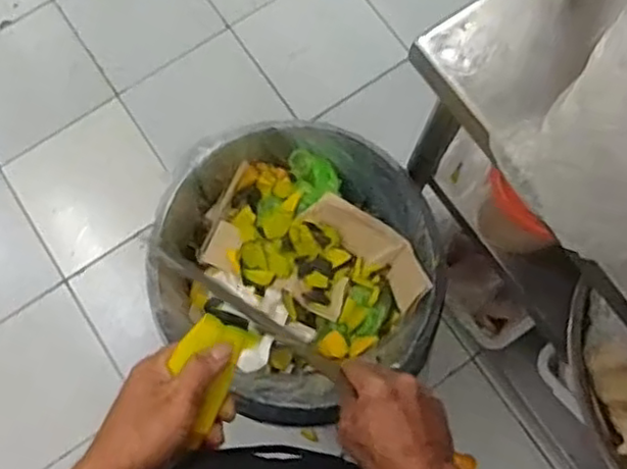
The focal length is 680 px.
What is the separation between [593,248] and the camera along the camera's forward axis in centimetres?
49.8

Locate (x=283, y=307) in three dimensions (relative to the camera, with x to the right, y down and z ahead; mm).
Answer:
(-42, 94, 901)

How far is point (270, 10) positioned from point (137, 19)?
0.31m

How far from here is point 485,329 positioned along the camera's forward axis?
1129 mm

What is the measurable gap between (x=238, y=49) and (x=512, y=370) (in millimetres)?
892

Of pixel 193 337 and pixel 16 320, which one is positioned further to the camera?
pixel 16 320

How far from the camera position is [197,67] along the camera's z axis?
4.958 ft

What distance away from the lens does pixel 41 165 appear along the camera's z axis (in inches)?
56.89

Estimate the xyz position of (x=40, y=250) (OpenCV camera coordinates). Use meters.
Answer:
(-0.570, 0.030, 1.395)

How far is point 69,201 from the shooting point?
4.674 ft

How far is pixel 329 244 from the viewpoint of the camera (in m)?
0.91

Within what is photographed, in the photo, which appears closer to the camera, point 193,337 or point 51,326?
point 193,337

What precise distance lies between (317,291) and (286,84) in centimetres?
85.6

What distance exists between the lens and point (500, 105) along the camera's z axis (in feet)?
1.86

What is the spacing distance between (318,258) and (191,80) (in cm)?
76.9

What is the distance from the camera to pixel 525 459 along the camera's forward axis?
1316mm

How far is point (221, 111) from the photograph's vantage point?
1.54 metres

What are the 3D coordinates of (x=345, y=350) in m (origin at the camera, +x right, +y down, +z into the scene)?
(0.039, 0.146, 0.877)

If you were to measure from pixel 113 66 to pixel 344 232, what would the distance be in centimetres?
86.9

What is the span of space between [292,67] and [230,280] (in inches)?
33.36
